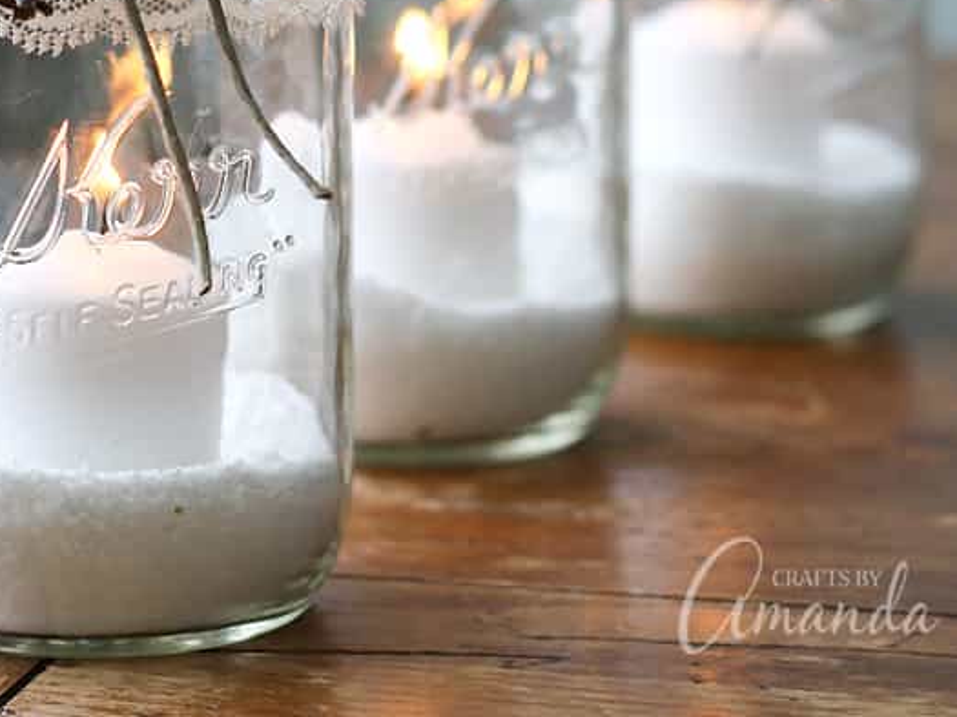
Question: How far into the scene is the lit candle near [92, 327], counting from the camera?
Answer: Roughly 22.8 in.

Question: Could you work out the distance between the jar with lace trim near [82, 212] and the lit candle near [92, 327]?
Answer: Roughly 0.8 in.

